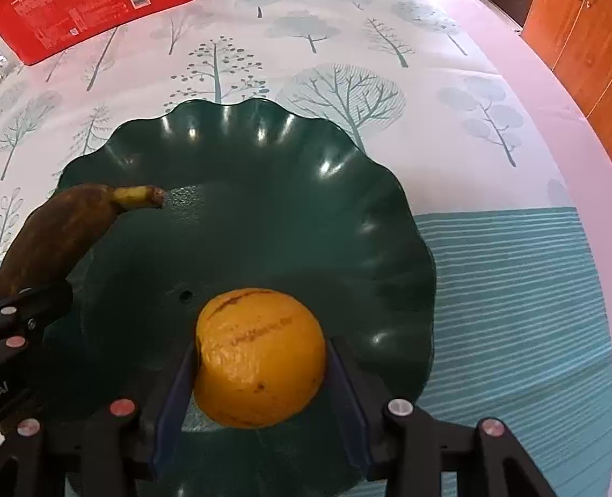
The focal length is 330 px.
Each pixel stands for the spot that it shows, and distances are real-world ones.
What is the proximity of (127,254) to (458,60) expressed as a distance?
32.6 centimetres

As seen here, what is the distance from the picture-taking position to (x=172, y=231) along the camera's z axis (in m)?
0.17

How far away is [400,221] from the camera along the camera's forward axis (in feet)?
0.51

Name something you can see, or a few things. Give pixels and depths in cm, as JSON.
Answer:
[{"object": "red package", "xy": [87, 2], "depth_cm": 24.9}, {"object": "round yellow fruit", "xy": [259, 365], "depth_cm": 9.6}]

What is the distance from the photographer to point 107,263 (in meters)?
0.16

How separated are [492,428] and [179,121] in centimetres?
21.9

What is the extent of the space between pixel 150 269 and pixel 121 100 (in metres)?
0.18

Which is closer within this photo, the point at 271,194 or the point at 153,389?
the point at 153,389

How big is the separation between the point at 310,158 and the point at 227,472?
167 mm

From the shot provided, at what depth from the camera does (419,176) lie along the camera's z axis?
0.20 metres

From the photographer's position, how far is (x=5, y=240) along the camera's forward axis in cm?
18.1

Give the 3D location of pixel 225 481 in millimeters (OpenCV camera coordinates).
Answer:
(-33, 105, 117)

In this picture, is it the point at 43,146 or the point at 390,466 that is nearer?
the point at 390,466

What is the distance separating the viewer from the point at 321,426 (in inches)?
4.92

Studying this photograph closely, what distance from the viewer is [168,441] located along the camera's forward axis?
0.07 meters

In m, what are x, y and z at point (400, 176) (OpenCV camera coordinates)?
(0.060, -0.045, 0.198)

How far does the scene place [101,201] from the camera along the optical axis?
137 millimetres

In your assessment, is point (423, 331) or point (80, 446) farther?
point (423, 331)
